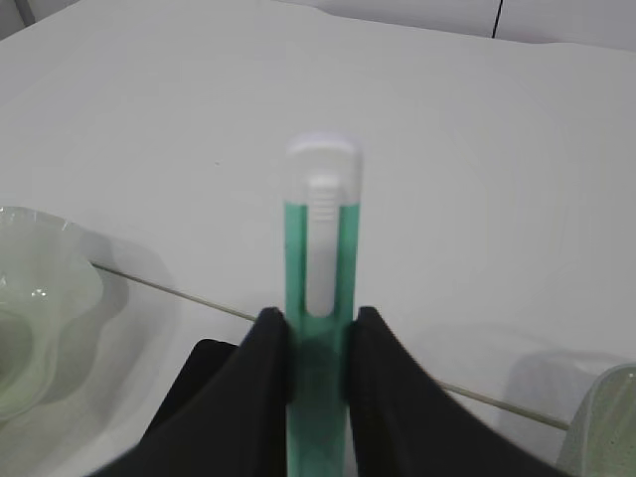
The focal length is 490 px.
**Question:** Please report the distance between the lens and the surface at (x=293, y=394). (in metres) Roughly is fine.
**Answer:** 0.11m

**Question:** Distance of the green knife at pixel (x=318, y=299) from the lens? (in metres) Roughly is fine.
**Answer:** 0.10m

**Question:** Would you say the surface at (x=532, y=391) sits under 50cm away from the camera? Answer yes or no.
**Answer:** Yes

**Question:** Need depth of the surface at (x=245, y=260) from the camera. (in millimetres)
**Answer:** 420mm

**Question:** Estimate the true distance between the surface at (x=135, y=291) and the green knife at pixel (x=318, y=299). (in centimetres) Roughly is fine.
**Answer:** 34cm

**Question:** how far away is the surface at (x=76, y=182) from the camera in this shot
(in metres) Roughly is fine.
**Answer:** 0.50m

